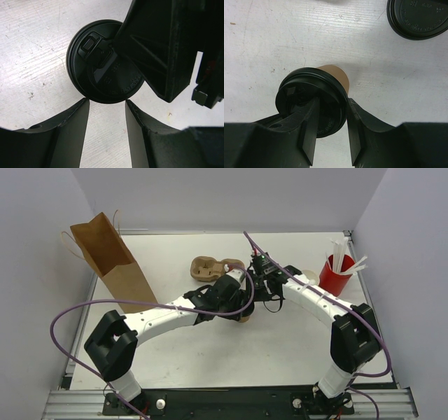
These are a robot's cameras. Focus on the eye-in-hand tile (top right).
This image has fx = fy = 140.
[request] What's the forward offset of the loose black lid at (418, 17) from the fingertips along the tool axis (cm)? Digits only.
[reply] 9.3
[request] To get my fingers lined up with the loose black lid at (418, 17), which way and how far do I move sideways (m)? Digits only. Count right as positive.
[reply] +0.108
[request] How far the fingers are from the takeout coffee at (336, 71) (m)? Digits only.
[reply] 0.072
